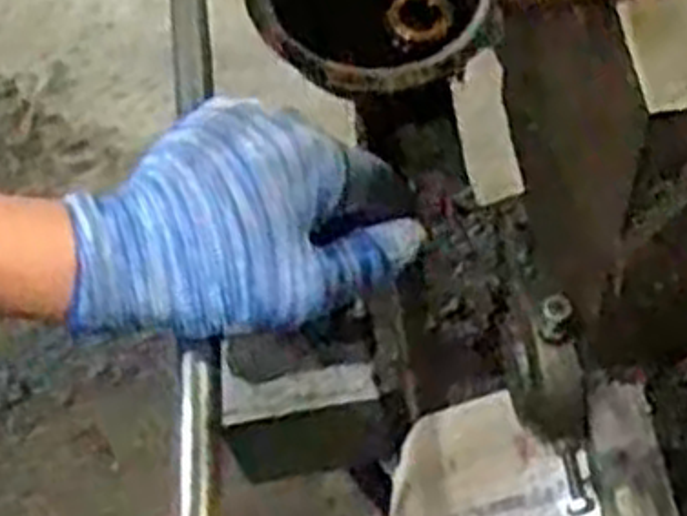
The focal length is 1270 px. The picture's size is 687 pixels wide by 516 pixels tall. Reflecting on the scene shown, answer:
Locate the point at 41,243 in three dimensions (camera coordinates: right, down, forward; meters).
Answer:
(-0.098, -0.005, 0.421)

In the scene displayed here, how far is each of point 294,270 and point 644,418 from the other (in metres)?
0.139

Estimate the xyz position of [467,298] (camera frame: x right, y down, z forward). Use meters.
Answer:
(0.064, 0.020, 0.651)

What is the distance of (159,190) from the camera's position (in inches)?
17.98

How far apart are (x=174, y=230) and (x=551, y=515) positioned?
21.8 cm

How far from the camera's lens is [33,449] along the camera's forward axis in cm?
140.9

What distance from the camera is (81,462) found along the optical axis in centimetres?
140.0

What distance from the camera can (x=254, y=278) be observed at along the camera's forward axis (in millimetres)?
446

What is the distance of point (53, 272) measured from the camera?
42.8 centimetres

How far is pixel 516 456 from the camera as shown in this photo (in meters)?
0.574

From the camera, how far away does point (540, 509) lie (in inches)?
21.94

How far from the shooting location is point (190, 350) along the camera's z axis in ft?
1.511

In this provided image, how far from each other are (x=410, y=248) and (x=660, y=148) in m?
0.160

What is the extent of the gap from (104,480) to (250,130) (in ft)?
3.288

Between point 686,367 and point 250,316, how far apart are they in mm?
170

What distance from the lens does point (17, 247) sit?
42.0 centimetres

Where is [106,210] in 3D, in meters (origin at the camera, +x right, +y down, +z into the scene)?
(-0.081, -0.017, 0.446)
